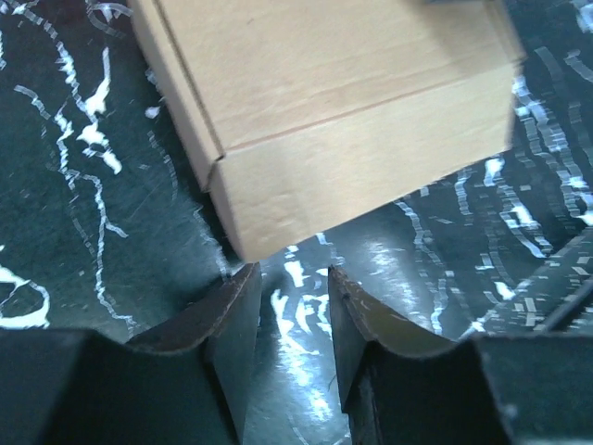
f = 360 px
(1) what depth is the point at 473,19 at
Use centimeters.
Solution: 19.1 centimeters
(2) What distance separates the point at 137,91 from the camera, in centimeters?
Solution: 18.4 centimeters
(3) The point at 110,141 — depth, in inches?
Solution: 6.9 inches
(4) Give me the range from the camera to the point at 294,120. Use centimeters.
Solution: 14.9 centimeters
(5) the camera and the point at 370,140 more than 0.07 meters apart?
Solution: yes
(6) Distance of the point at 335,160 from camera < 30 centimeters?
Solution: yes
